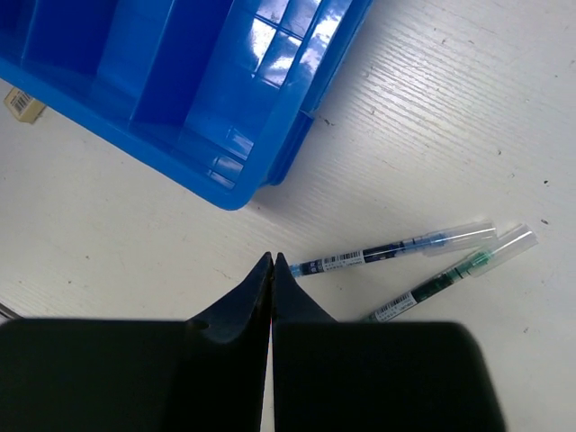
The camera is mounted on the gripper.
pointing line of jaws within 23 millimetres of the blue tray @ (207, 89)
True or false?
false
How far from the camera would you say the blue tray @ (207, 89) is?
roughly 249 millimetres
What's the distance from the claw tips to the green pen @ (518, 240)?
roughly 169 millimetres
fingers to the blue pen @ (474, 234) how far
roughly 150 millimetres
